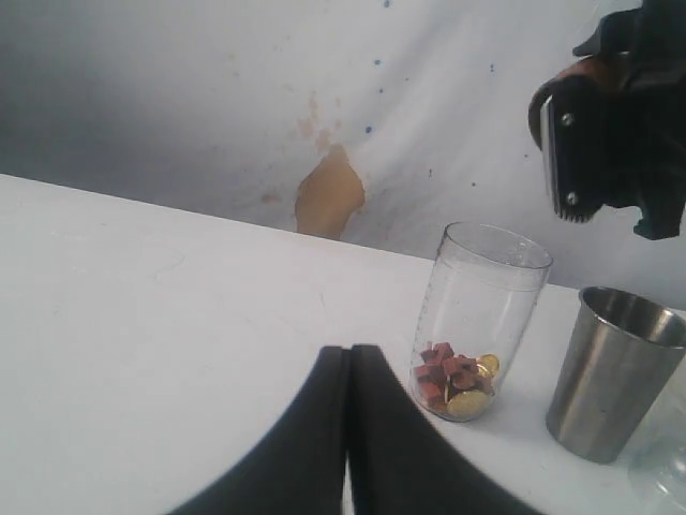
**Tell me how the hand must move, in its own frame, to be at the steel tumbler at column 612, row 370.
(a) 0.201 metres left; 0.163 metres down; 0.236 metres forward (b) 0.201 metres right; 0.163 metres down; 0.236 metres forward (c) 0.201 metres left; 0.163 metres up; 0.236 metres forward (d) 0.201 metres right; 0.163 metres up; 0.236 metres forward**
(b) 0.201 metres right; 0.163 metres down; 0.236 metres forward

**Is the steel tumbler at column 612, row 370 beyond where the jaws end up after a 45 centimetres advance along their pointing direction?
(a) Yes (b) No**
(b) No

